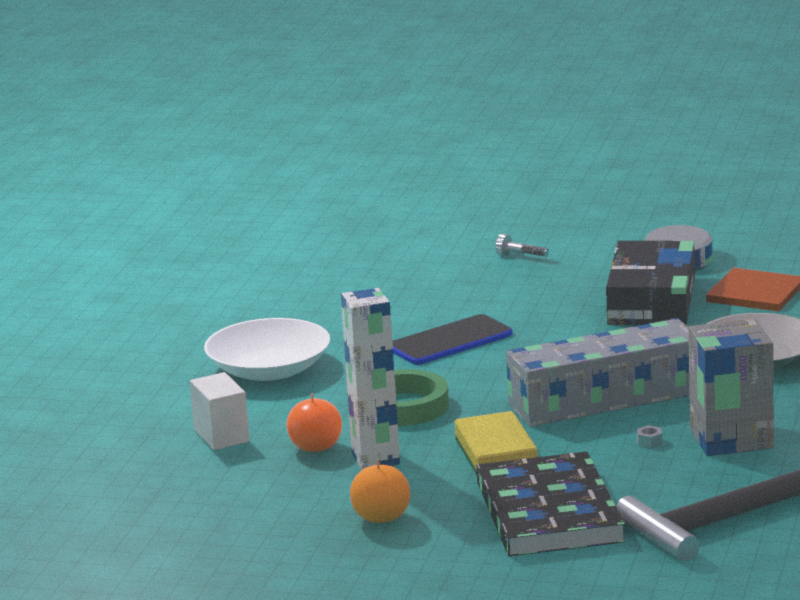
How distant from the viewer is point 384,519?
9.263ft

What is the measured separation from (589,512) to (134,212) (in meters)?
1.159

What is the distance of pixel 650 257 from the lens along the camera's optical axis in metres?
3.354

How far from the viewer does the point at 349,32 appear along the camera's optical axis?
4.490m

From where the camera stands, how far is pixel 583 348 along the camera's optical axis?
3.064 metres

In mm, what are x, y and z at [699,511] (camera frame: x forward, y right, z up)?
(2778, 302, -213)

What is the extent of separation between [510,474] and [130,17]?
1965 mm

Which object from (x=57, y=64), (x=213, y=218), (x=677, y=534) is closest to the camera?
(x=677, y=534)

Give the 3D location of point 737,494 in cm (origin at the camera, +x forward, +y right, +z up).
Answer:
(280.2, 34.3, -19.8)

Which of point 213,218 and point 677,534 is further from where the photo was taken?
point 213,218

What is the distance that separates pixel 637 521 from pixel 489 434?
25.3 centimetres

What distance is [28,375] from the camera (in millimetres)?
3252

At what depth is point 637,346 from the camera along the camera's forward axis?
3061 mm

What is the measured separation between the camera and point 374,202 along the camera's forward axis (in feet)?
12.256

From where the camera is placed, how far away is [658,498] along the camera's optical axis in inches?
112.55

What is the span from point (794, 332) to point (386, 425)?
54.8cm

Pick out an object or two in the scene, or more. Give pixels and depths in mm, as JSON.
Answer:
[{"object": "tile", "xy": [754, 289], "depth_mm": 3346}, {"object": "book", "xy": [549, 504], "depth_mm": 2813}]

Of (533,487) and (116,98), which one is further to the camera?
(116,98)
